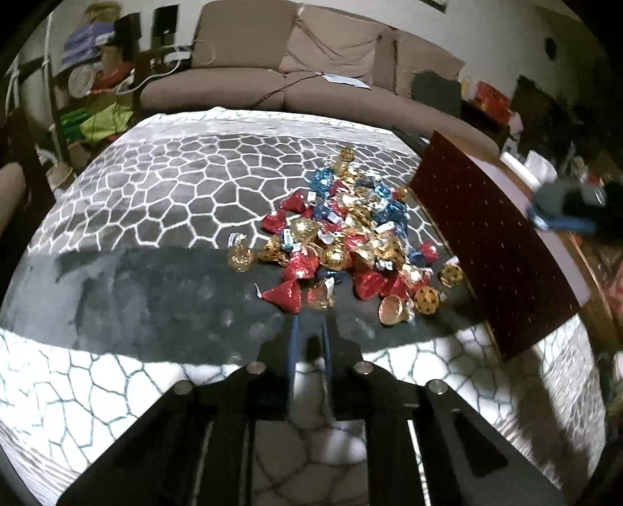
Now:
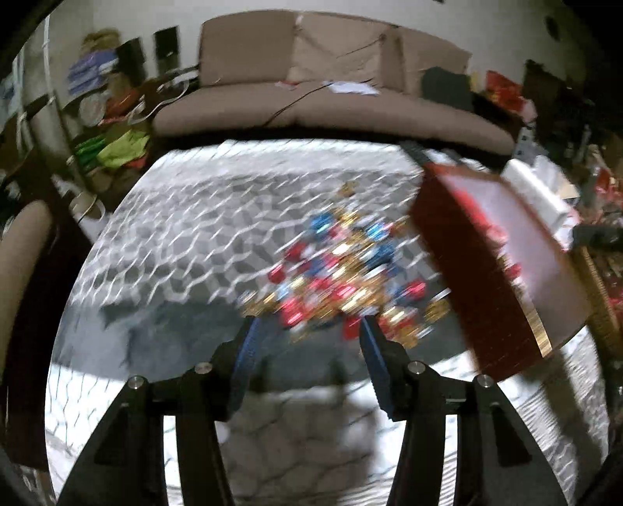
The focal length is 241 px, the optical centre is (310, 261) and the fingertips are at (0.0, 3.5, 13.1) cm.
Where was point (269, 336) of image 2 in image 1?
[262, 289]
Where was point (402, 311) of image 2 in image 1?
[417, 271]
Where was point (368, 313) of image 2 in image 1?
[384, 267]
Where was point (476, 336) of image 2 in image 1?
[495, 305]
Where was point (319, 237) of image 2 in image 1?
[321, 189]
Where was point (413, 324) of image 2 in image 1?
[430, 286]
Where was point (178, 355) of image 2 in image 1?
[139, 311]
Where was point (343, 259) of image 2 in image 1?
[350, 209]
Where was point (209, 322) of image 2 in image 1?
[182, 273]
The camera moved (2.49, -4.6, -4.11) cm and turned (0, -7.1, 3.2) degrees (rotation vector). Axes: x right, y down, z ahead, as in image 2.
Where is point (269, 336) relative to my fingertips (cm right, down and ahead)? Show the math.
Same point in image 1: (262, 289)
Lens distortion: small
Corrected for the turn = (262, 289) rotated by (0, 7.1, -3.2) degrees = (294, 290)
Parallax in y = 290 − 336 = -46 px
Pixels from centre = 290 − 261 = 29 px
Depth = (focal length × move down − pixels from centre × move ahead) / parallax = (241 × (-4.6) − 29 × (-4.11)) / (-46) = (-1108.6 − (-119.19)) / (-46) = -989.41 / (-46) = 21.5 cm
Right of the camera ≈ -3.8 cm
Down from the camera ≈ 7.0 cm
From the fingertips = (right, down, depth) − fingertips = (-3.8, 7.0, 21.5) − (0.0, 3.5, 13.1) = (-3.8, 3.5, 8.4) cm
Between the fingers? no
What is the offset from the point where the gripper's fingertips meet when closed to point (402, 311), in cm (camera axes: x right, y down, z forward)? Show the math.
Same point in image 1: (417, 271)
Lens distortion: small
Corrected for the turn = (417, 271) rotated by (0, 7.1, -3.2) degrees = (455, 264)
Parallax in x = 455 − 402 = 53 px
Pixels from centre = 455 − 310 = 145 px
Depth = (focal length × move right − pixels from centre × move ahead) / parallax = (241 × 2.49 − 145 × (-4.11)) / 53 = (600.09 − (-595.95)) / 53 = 1196.04 / 53 = 22.6 cm
Right of the camera ≈ 9.2 cm
Down from the camera ≈ 5.0 cm
From the fingertips = (right, down, depth) − fingertips = (9.2, 5.0, 22.6) − (0.0, 3.5, 13.1) = (9.2, 1.5, 9.5) cm
Between the fingers? no
